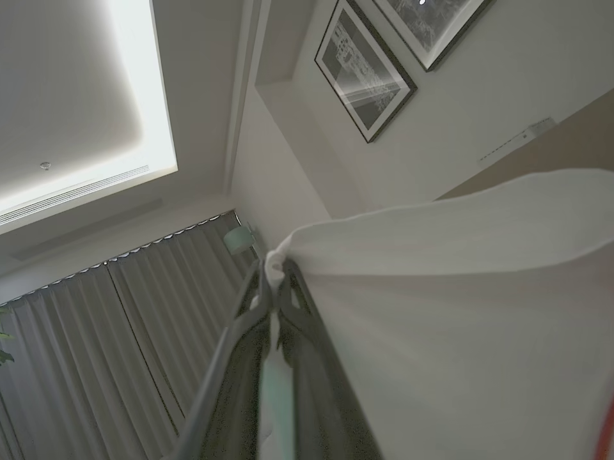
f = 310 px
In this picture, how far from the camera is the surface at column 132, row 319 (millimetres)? 3015
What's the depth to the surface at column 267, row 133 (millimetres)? 2181
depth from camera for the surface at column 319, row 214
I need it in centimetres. 201.0
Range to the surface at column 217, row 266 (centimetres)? 346.4
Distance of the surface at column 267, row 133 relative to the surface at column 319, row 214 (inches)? 27.3
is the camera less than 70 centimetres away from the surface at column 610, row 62 nope
